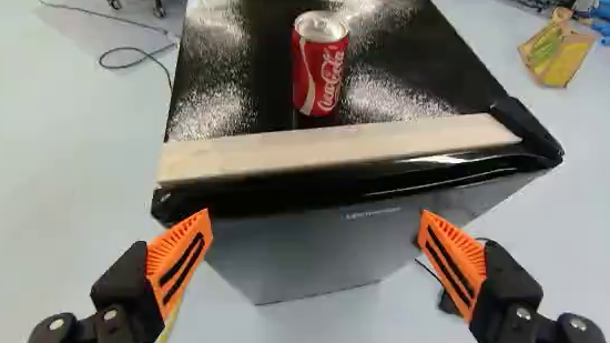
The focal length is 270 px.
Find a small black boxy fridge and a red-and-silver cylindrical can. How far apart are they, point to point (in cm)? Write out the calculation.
Small black boxy fridge: pixel (304, 155), depth: about 29.9 cm
Red-and-silver cylindrical can: pixel (317, 67), depth: about 27.4 cm
Gap across the image: about 9.2 cm
Depth gap = 29.9 - 27.4 = 2.5 cm
Straight-line distance = sqrt(gap across the image^2 + depth gap^2) = sqrt(9.2^2 + 2.5^2) = 9.5 cm
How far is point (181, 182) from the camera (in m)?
0.275
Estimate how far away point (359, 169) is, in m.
0.300
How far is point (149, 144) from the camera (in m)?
1.227
